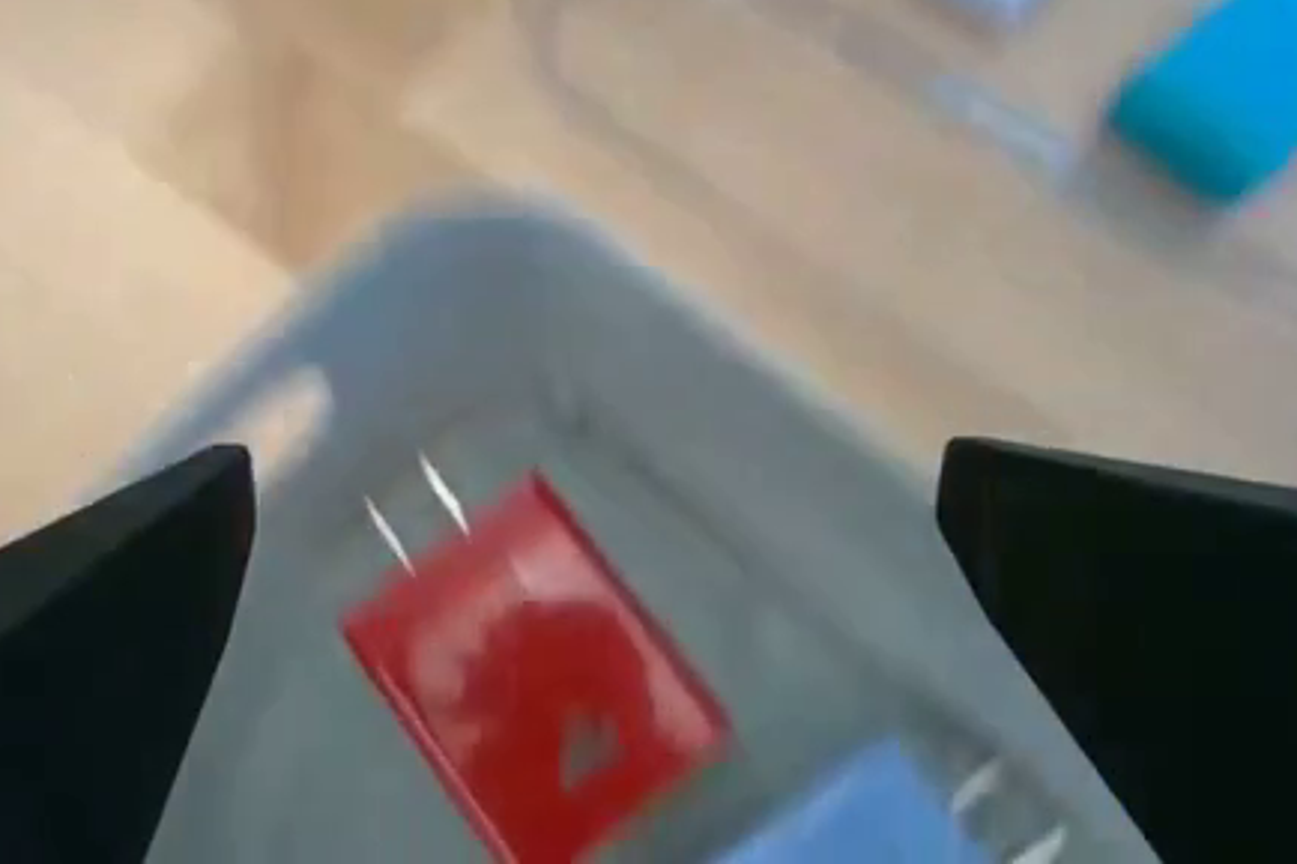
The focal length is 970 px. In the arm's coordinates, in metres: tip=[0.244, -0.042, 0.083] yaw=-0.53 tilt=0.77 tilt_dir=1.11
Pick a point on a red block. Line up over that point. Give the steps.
Red block: at (530, 665)
Where the gripper would land: (609, 579)
Error right in the picture ≈ -0.014 m
Error up in the picture ≈ -0.014 m
Picture right, in the arm's axes = (cos(yaw), sin(yaw)) = (cos(-0.53), sin(-0.53)) = (0.863, -0.506)
Picture up, in the arm's axes = (-sin(yaw), cos(yaw)) = (0.506, 0.863)
Move = error right × picture right + error up × picture up = -0.014 × (0.863, -0.506) + (-0.014) × (0.506, 0.863) = (-0.019, -0.005) m
Target = tip + move = (0.244, -0.042) + (-0.019, -0.005) = (0.225, -0.047) m
Distance to move = √((-0.019)² + (-0.005)²) = 0.01965 m
Already lined up (within 0.02 m)? 0.01965 < 0.02, so yes
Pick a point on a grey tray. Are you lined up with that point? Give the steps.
Grey tray: at (461, 312)
Where the gripper would land: (609, 579)
Error right in the picture ≈ -0.025 m
Error up in the picture ≈ 0.045 m
Picture right, in the arm's axes = (cos(yaw), sin(yaw)) = (cos(-0.53), sin(-0.53)) = (0.863, -0.506)
Picture up, in the arm's axes = (-sin(yaw), cos(yaw)) = (0.506, 0.863)
Move = error right × picture right + error up × picture up = -0.025 × (0.863, -0.506) + 0.045 × (0.506, 0.863) = (0.001, 0.051) m
Target = tip + move = (0.244, -0.042) + (0.001, 0.051) = (0.245, 0.009) m
Distance to move = √(0.001² + 0.051²) = 0.051 m
Lined up (within 0.02 m)? 0.051 ≥ 0.02, so no
